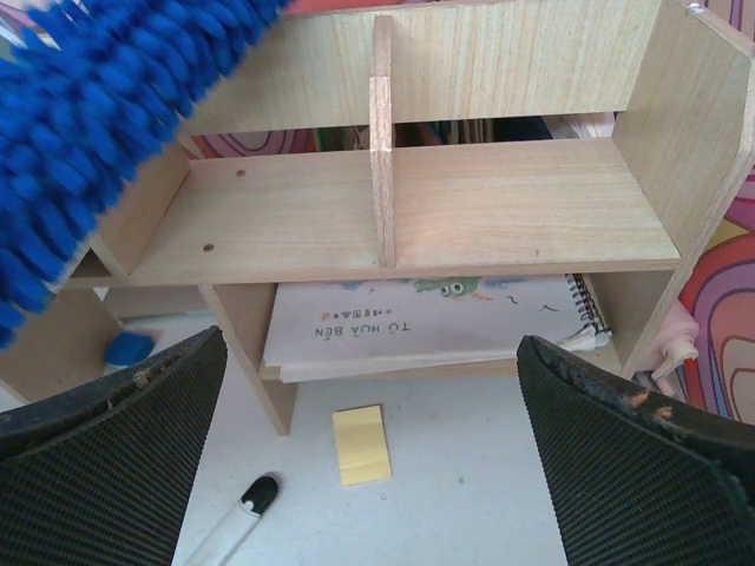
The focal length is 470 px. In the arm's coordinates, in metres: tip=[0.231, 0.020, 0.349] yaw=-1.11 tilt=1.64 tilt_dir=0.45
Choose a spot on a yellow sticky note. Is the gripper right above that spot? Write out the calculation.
Yellow sticky note: at (360, 433)
Where the gripper would land: (391, 467)
Offset right in the picture ~ -0.047 m
Offset up in the picture ~ 0.139 m
Picture right, in the arm's axes = (cos(yaw), sin(yaw)) = (cos(-1.11), sin(-1.11)) = (0.445, -0.896)
Picture up, in the arm's axes = (-sin(yaw), cos(yaw)) = (0.896, 0.445)
Move = offset right * picture right + offset up * picture up = -0.047 * (0.445, -0.896) + 0.139 * (0.896, 0.445) = (0.104, 0.104) m
Target = tip + move = (0.231, 0.020) + (0.104, 0.104) = (0.335, 0.124) m
Distance to move = sqrt(0.104**2 + 0.104**2) = 0.147 m
Lined up (within 0.02 m)? 0.147 >= 0.02, so no
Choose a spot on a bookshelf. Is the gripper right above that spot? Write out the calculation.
Bookshelf: at (625, 209)
Where the gripper would land: (391, 467)
Offset right in the picture ~ 0.168 m
Offset up in the picture ~ 0.176 m
Picture right, in the arm's axes = (cos(yaw), sin(yaw)) = (cos(-1.11), sin(-1.11)) = (0.445, -0.896)
Picture up, in the arm's axes = (-sin(yaw), cos(yaw)) = (0.896, 0.445)
Move = offset right * picture right + offset up * picture up = 0.168 * (0.445, -0.896) + 0.176 * (0.896, 0.445) = (0.232, -0.072) m
Target = tip + move = (0.231, 0.020) + (0.232, -0.072) = (0.463, -0.052) m
Distance to move = sqrt(0.232**2 + (-0.072)**2) = 0.243 m
Lined up (within 0.02 m)? 0.243 >= 0.02, so no
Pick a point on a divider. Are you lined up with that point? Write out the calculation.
Divider: at (381, 120)
Where the gripper would land: (391, 467)
Offset right in the picture ~ 0.004 m
Offset up in the picture ~ 0.142 m
Picture right, in the arm's axes = (cos(yaw), sin(yaw)) = (cos(-1.11), sin(-1.11)) = (0.445, -0.896)
Picture up, in the arm's axes = (-sin(yaw), cos(yaw)) = (0.896, 0.445)
Move = offset right * picture right + offset up * picture up = 0.004 * (0.445, -0.896) + 0.142 * (0.896, 0.445) = (0.129, 0.060) m
Target = tip + move = (0.231, 0.020) + (0.129, 0.060) = (0.360, 0.080) m
Distance to move = sqrt(0.129**2 + 0.060**2) = 0.142 m
Lined up (within 0.02 m)? 0.142 >= 0.02, so no
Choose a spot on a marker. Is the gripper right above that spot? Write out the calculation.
Marker: at (240, 521)
Where the gripper would land: (391, 467)
Offset right in the picture ~ -0.156 m
Offset up in the picture ~ 0.051 m (measured parallel to the ground, though from here the point appears below the landing spot)
Picture right, in the arm's axes = (cos(yaw), sin(yaw)) = (cos(-1.11), sin(-1.11)) = (0.445, -0.896)
Picture up, in the arm's axes = (-sin(yaw), cos(yaw)) = (0.896, 0.445)
Move = offset right * picture right + offset up * picture up = -0.156 * (0.445, -0.896) + 0.051 * (0.896, 0.445) = (-0.024, 0.162) m
Target = tip + move = (0.231, 0.020) + (-0.024, 0.162) = (0.207, 0.182) m
Distance to move = sqrt((-0.024)**2 + 0.162**2) = 0.164 m
Lined up (within 0.02 m)? 0.164 >= 0.02, so no
